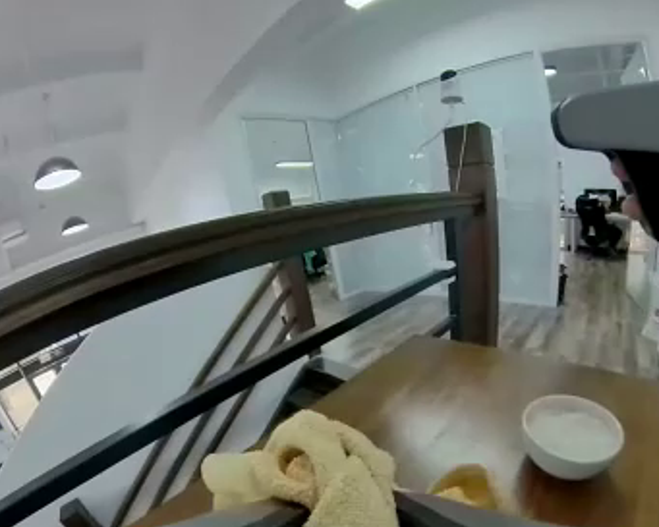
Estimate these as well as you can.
Input: How far back from the lens is the white bowl? A rough figure will do.
Output: 0.2 meters
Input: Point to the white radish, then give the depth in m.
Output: I don't see the white radish anywhere in the frame.
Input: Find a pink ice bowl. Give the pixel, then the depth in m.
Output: This photo doesn't show any pink ice bowl.
